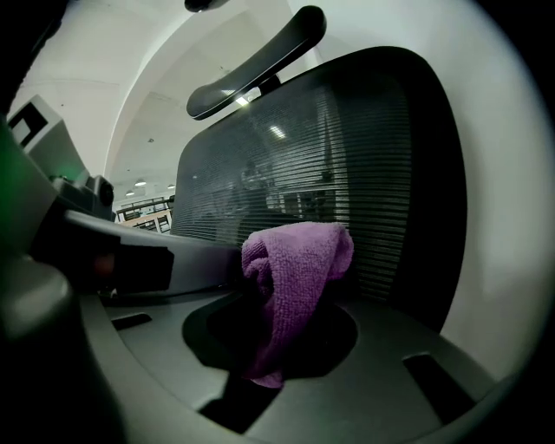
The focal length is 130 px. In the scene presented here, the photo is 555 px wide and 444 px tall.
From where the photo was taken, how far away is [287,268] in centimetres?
6.3

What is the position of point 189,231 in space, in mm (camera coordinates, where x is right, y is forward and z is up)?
(-175, 244, -28)

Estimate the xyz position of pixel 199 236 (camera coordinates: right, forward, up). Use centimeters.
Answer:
(-13.8, 22.3, -3.4)

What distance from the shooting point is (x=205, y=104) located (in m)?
0.23

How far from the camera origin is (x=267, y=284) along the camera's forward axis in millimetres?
78

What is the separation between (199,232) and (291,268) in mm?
216

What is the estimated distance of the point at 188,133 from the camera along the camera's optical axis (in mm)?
3297

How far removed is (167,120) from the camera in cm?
243.9

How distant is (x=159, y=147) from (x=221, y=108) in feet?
16.72

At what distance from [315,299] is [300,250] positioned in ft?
0.09

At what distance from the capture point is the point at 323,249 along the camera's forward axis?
0.07m

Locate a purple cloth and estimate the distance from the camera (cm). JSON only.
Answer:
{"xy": [295, 278], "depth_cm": 6.2}

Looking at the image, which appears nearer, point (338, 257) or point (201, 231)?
point (338, 257)

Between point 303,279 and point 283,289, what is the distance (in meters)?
0.01

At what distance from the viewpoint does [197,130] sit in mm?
3383

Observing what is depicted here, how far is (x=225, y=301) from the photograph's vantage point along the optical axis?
0.07 metres

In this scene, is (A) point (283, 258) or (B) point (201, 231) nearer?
(A) point (283, 258)

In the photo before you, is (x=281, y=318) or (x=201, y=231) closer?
(x=281, y=318)
